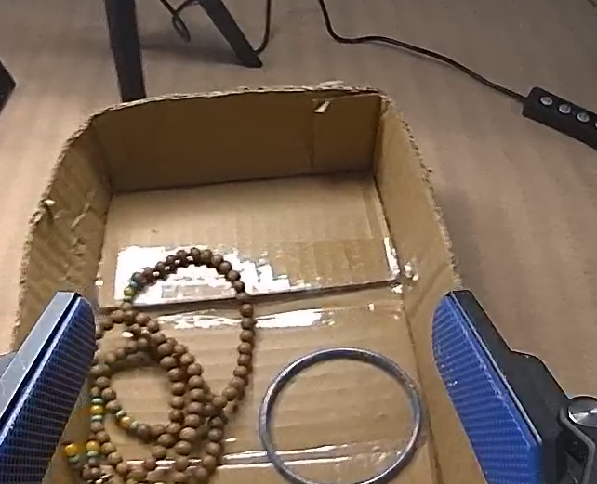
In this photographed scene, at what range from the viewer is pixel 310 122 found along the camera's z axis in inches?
11.87

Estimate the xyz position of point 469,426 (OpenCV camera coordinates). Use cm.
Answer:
(3.1, 3.4, 9.7)

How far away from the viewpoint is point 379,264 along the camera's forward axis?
294 millimetres

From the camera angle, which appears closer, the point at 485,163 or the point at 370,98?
the point at 370,98

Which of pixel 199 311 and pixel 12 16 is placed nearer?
pixel 199 311

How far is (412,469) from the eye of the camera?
0.768 ft

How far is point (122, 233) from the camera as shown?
308mm

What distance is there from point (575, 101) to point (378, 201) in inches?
7.09

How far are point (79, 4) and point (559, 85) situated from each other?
1.358 ft

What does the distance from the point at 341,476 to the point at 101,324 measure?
13.0 centimetres

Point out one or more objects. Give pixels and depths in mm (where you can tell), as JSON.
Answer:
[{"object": "brown bead necklace", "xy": [182, 366]}, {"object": "metal bangle", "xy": [338, 419]}, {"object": "cardboard box", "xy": [53, 237], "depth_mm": 255}, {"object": "black tripod", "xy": [115, 15], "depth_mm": 303}]

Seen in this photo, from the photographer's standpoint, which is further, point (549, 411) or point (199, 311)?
point (199, 311)

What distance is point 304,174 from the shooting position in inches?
12.93

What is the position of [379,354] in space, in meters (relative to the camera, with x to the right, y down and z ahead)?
(0.039, 0.054, 0.268)

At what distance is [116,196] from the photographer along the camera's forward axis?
0.321m

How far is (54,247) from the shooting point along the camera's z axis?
0.834 feet

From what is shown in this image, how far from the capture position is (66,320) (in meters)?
0.106

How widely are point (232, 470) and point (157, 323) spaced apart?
0.259ft
